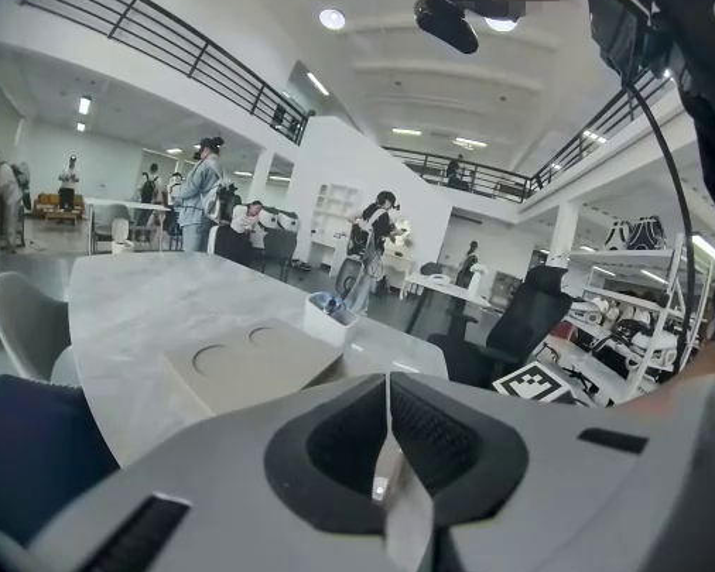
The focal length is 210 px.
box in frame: yes
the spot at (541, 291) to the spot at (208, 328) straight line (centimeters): 156.0
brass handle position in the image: can't see any brass handle
